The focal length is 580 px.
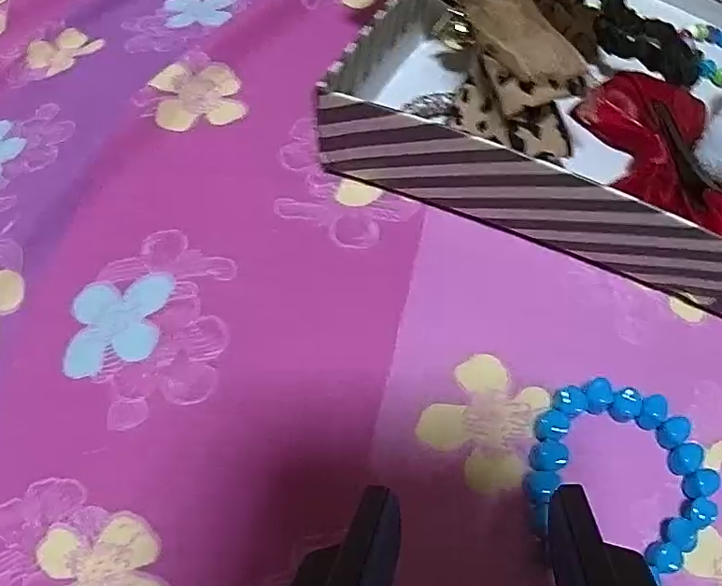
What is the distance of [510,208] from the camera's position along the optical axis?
0.179 metres

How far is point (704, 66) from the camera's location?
0.795ft

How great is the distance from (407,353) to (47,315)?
0.124 m

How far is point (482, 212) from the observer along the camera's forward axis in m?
0.187

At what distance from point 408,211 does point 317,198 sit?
0.106 ft

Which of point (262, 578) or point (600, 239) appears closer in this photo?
point (262, 578)

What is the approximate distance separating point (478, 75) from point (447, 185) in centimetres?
5.6

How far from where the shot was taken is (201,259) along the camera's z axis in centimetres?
18.7

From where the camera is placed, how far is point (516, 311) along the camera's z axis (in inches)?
6.93

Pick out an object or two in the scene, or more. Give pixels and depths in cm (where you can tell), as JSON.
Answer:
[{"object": "red scrunchie", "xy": [656, 143], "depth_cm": 19.5}, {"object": "pink flowered cloth", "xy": [103, 196], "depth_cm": 20.1}, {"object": "striped box", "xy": [571, 233], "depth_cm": 17.6}, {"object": "blue bead bracelet", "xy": [617, 467]}]

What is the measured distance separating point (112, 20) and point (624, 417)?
0.996ft

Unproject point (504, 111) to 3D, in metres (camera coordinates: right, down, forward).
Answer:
(0.047, -0.063, 0.186)

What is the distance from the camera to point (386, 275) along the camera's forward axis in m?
0.183

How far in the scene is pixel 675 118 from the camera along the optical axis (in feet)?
0.659

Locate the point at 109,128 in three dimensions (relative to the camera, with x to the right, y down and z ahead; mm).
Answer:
(-108, -70, 219)

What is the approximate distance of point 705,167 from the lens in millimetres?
191

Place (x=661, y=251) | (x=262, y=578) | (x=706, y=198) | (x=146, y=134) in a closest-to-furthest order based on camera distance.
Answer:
(x=262, y=578) < (x=661, y=251) < (x=706, y=198) < (x=146, y=134)

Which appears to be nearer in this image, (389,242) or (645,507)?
(645,507)
